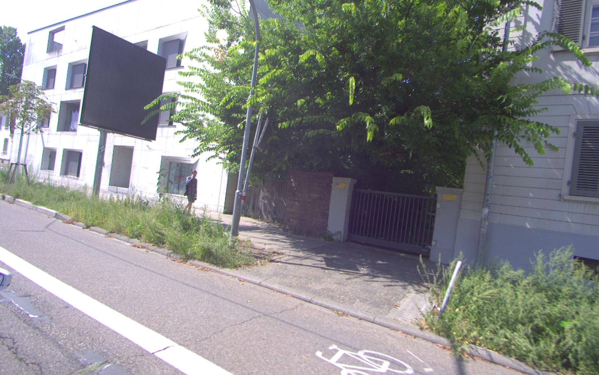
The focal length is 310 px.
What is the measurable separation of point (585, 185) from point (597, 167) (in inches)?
17.6

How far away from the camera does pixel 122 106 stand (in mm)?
10754

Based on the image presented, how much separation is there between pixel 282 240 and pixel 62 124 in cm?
2651

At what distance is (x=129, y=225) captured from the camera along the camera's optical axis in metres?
7.66

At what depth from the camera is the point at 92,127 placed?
10.3 meters

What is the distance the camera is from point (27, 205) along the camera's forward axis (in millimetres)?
10530

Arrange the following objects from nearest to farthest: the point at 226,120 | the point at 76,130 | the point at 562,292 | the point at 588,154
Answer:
1. the point at 562,292
2. the point at 588,154
3. the point at 226,120
4. the point at 76,130

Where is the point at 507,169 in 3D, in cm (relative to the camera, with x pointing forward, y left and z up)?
(777, -520, 64)

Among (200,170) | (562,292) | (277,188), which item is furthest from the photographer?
(200,170)

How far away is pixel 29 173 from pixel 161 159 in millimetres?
5902

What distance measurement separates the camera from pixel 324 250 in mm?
8591

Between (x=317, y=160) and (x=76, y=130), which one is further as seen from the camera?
(x=76, y=130)

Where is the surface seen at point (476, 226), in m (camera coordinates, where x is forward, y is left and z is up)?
(8.04, -4.57, -0.76)

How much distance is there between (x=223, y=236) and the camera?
7.98m

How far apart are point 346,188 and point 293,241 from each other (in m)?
2.36

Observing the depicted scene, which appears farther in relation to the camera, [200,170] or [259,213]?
[200,170]

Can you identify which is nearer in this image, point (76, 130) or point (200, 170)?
point (200, 170)

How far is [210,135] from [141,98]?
9.38ft

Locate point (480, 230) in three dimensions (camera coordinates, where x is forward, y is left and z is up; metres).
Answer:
(7.98, -4.66, -0.85)

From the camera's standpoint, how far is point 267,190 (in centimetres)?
1449

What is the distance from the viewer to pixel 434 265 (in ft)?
27.3

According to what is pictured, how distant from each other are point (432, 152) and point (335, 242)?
427cm

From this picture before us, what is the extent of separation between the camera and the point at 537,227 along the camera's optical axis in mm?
7410
